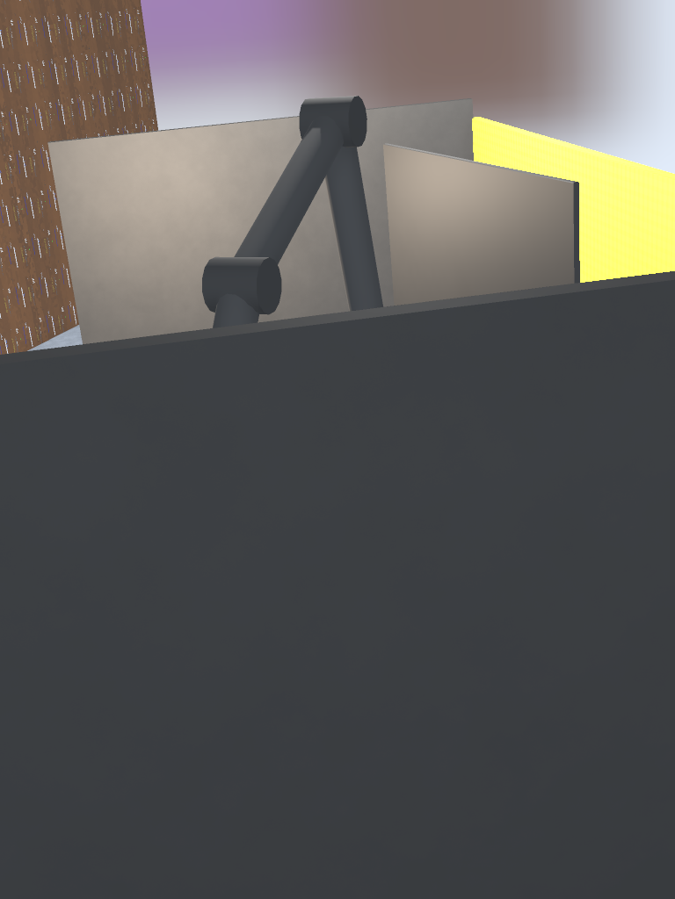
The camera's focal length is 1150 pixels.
Measured from the camera, the surface at [98, 528] is 0.66 m away.
In this image, the depth of the surface at [339, 169] is roughly 1.42 m.
The 3D distance between the surface at [152, 256] and the surface at [352, 291] comes to 0.90 m.
The depth at the surface at [152, 256] is 2.30 m.
Relative to the camera, the surface at [35, 591] sits at a depth of 0.66 m.
